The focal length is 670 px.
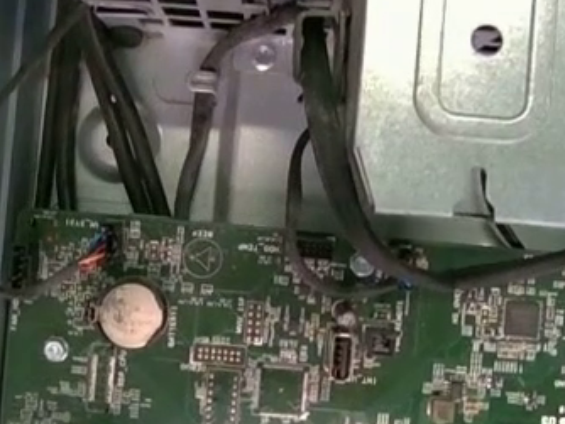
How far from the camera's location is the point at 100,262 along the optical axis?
19.4 centimetres

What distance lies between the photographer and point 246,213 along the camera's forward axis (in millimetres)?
227

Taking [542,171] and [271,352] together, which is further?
[271,352]

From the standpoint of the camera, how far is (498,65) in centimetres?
13.2

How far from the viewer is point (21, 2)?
20.1cm

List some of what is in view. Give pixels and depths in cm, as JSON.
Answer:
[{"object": "metal drive cage", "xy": [482, 22], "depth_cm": 13.2}, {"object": "coin battery", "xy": [131, 313], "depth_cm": 20.7}]

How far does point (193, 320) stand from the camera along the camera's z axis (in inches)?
8.43

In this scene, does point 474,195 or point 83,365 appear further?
point 83,365

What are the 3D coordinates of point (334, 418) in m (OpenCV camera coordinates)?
(0.016, 0.065, 0.216)

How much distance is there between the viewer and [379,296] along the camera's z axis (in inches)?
8.52

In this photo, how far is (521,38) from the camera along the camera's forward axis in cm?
13.2

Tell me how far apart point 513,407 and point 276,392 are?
2.97 inches

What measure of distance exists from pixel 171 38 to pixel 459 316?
0.13 metres

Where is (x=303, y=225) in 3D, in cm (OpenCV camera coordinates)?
(0.7, 0.4, 22.4)

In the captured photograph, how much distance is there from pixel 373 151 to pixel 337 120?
0.01m

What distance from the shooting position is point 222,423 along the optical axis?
21.5 cm

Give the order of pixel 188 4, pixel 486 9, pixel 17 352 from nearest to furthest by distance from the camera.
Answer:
pixel 486 9 < pixel 188 4 < pixel 17 352

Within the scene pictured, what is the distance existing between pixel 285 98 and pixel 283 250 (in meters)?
0.05
